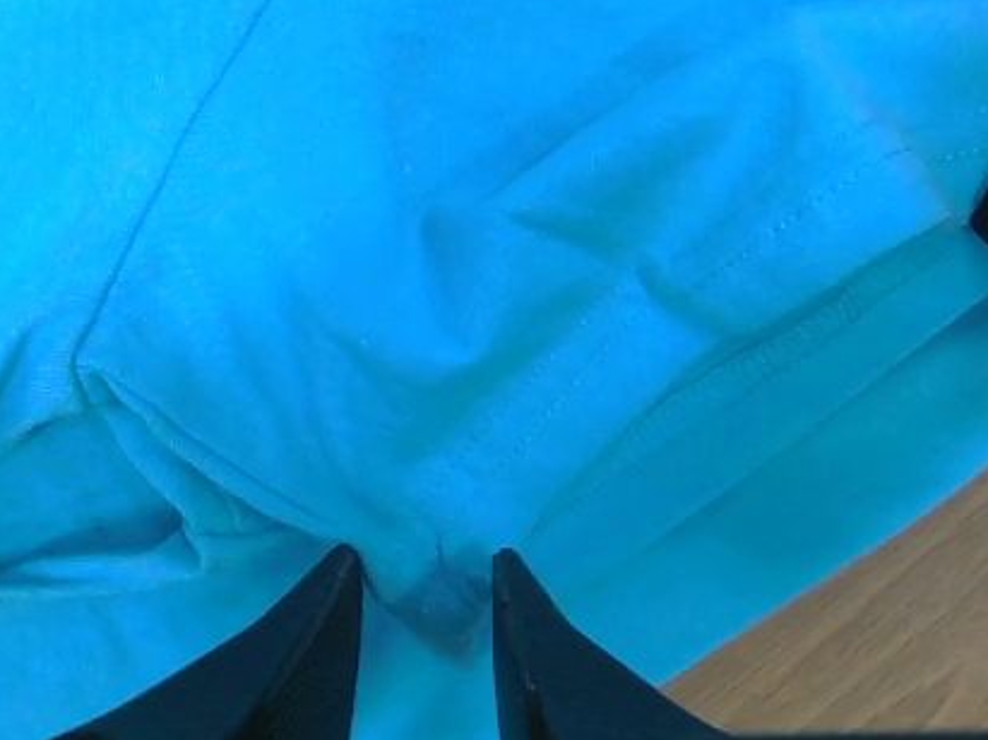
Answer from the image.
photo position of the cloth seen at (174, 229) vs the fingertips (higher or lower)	Higher.
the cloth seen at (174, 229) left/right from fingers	0.036 m to the left.
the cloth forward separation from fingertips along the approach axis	0.033 m.
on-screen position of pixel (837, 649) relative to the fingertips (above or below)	Below.
